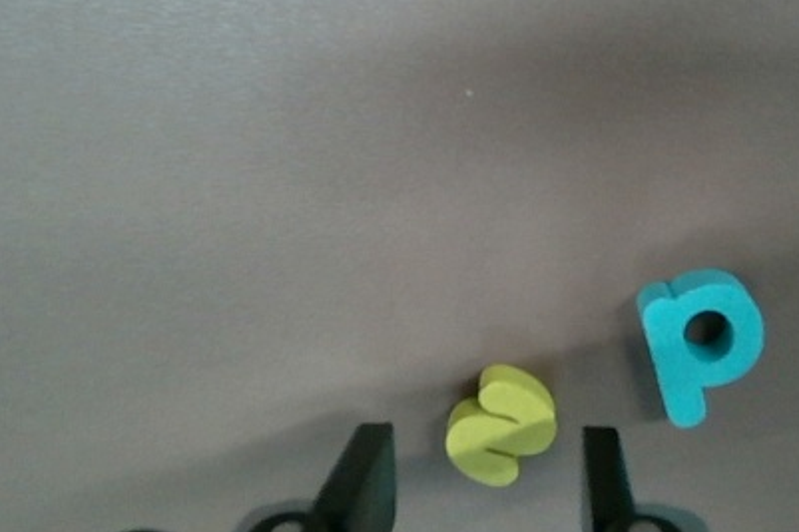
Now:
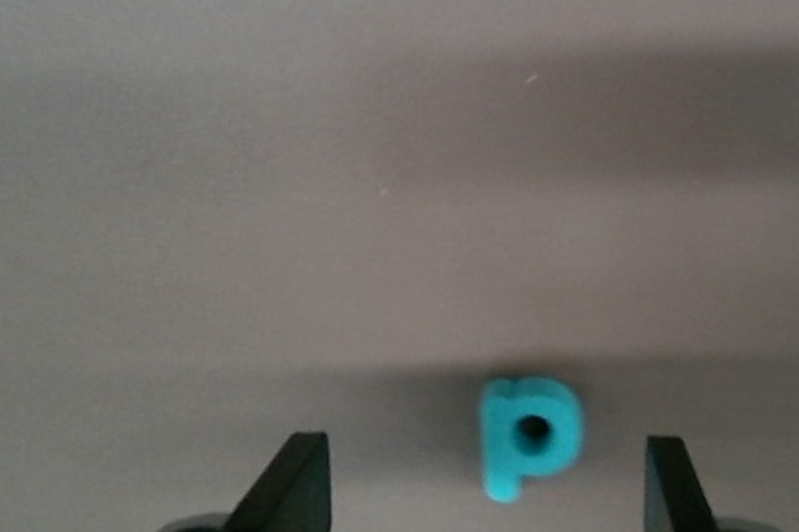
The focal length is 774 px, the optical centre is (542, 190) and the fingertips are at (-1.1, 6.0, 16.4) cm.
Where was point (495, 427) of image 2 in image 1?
[662, 336]
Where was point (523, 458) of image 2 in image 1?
[703, 366]
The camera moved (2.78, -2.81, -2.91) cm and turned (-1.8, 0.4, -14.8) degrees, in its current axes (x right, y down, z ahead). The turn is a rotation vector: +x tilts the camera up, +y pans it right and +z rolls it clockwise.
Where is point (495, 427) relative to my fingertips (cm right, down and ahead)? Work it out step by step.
Same point in image 1: (662, 336)
Lens distortion: small
Corrected for the turn = (662, 336) rotated by (1.8, -0.4, 14.8) degrees = (618, 336)
Parallax in x = 618 - 495 = 123 px
Pixels from centre = 618 - 542 = 76 px
Depth = (focal length * move right - pixels from centre * move ahead) / parallax = (774 * 2.78 - 76 * (-2.91)) / 123 = (2151.72 - (-221.16)) / 123 = 2372.88 / 123 = 19.3 cm
Right of the camera = (x - centre x) * depth / focal length = (495 - 542) * 19.3 / 774 = -1.2 cm
Down from the camera = (y - centre y) * depth / focal length = (427 - 190) * 19.3 / 774 = 5.9 cm
Offset = (right, down, depth) - fingertips = (-1.2, 5.9, 19.3) - (-1.1, 6.0, 16.4) = (-0.1, -0.1, 2.9) cm
Between the fingers? no
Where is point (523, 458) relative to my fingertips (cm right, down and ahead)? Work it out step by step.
Same point in image 1: (703, 366)
Lens distortion: small
Corrected for the turn = (703, 366) rotated by (1.8, -0.4, 14.8) degrees = (650, 375)
Parallax in x = 650 - 523 = 127 px
Pixels from centre = 650 - 542 = 108 px
Depth = (focal length * move right - pixels from centre * move ahead) / parallax = (774 * 2.78 - 108 * (-2.91)) / 127 = (2151.72 - (-314.28)) / 127 = 2466 / 127 = 19.4 cm
Right of the camera = (x - centre x) * depth / focal length = (523 - 542) * 19.4 / 774 = -0.5 cm
Down from the camera = (y - centre y) * depth / focal length = (458 - 190) * 19.4 / 774 = 6.7 cm
Offset = (right, down, depth) - fingertips = (-0.5, 6.7, 19.4) - (-1.1, 6.0, 16.4) = (0.6, 0.7, 3.0) cm
Between the fingers? no
